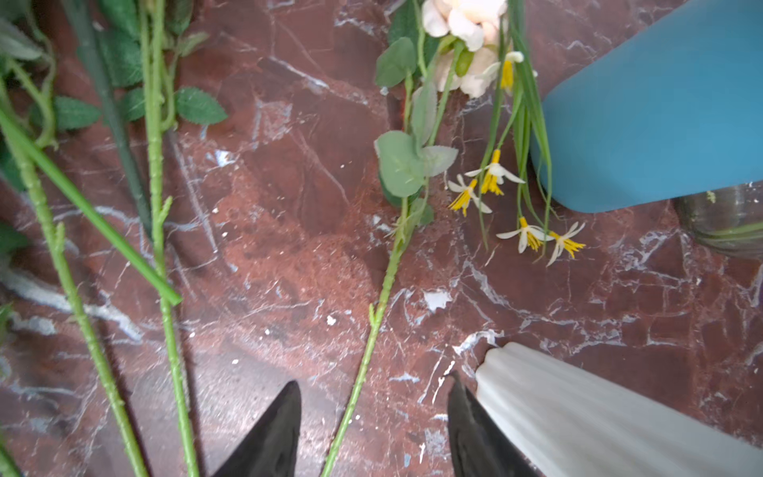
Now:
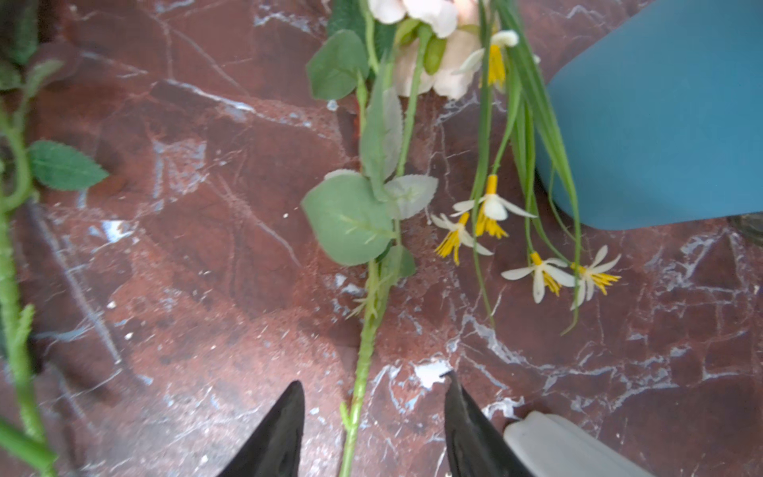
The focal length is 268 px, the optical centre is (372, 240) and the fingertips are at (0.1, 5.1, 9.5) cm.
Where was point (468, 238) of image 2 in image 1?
[475, 198]
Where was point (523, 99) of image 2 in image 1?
[523, 100]
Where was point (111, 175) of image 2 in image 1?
[228, 118]
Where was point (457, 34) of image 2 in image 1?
[482, 50]
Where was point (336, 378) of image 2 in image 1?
[366, 291]
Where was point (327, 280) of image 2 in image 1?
[367, 218]
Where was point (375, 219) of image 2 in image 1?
[414, 168]
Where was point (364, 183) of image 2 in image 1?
[411, 141]
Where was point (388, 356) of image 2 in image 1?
[405, 282]
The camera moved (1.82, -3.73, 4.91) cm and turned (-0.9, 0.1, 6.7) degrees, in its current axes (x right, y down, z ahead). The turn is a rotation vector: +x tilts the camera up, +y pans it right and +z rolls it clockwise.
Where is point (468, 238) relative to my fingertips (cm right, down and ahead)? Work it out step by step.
Match in image 1: (475, 198)
Lens distortion: small
With the camera's turn undone = (475, 198) rotated by (0.9, -0.1, -6.7) degrees = (469, 182)
Parallax in y = 182 - 238 = -56 px
Pixels from centre = 182 - 240 = -58 px
Depth = (focal length · move down - pixels from centre · move ahead) / parallax = (268 · (-3.73) - (-58) · 4.91) / (-56) = (-999.64 - (-284.78)) / (-56) = -714.86 / (-56) = 12.8 cm
Right of the camera = (x - centre x) · depth / focal length = (468 - 372) · 12.8 / 268 = 4.6 cm
Down from the camera = (y - centre y) · depth / focal length = (238 - 240) · 12.8 / 268 = -0.1 cm
From the fingertips = (right, down, depth) - fingertips = (4.6, -0.1, 12.8) - (0.1, 5.1, 9.5) = (4.5, -5.2, 3.3) cm
Between the fingers? no
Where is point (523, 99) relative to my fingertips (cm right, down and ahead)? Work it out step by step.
Match in image 1: (523, 100)
Lens distortion: small, but non-square pixels can throw off triangulation
Estimated depth ≈ 12.2 cm
Right of the camera ≈ 6.9 cm
Down from the camera ≈ -6.0 cm
From the fingertips = (right, down, depth) - fingertips = (6.9, -6.0, 12.2) - (0.1, 5.1, 9.5) = (6.8, -11.1, 2.7) cm
Between the fingers? no
